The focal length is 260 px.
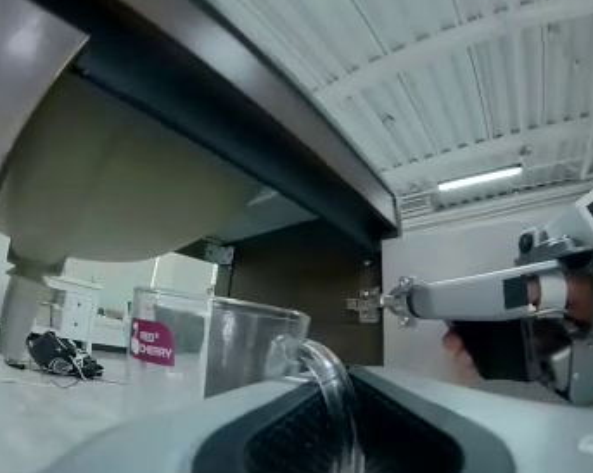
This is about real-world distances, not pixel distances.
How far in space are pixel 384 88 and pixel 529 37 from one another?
156.3cm

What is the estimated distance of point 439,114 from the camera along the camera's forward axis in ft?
8.723

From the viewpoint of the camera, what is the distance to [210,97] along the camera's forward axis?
6.12 inches

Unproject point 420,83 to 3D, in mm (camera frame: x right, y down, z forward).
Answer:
(1263, -1638, 2336)

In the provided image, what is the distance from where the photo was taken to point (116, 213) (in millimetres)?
236

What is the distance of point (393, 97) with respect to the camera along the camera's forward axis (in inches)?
101.50

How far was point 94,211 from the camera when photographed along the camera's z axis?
0.219 m

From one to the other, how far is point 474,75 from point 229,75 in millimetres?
3087

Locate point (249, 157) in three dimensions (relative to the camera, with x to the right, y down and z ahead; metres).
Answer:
(-0.035, -0.057, 0.188)

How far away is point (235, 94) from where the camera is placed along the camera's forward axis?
6.28 inches

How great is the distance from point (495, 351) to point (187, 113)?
0.267m

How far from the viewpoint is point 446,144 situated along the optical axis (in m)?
3.100

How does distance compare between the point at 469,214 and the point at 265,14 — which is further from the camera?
the point at 469,214

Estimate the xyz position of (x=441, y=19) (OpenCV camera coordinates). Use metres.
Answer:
(1.175, -1.899, 1.656)

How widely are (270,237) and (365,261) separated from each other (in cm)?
23.9

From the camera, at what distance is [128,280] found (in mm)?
3628

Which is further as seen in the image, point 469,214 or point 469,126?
point 469,214

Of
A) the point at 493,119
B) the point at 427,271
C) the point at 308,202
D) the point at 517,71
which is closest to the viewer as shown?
the point at 308,202

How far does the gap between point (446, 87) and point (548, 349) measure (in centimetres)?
309.4

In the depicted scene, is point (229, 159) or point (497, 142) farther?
point (497, 142)

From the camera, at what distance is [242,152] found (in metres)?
0.183

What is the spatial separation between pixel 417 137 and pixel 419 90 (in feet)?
2.558

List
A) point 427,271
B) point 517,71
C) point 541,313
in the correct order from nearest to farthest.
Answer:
point 541,313 → point 427,271 → point 517,71
